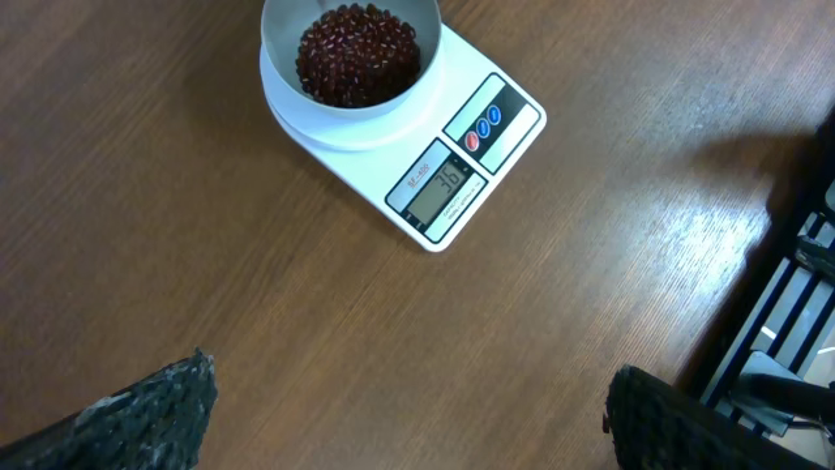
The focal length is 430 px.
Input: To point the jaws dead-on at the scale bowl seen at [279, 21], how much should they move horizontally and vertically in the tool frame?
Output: Left 9.7 centimeters / up 7.7 centimeters
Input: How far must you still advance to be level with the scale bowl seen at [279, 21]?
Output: Roughly 26.0 centimeters
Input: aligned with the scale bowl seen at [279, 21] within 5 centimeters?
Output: No
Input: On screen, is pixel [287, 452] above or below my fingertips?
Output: Below
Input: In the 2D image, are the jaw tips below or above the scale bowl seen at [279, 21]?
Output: Below
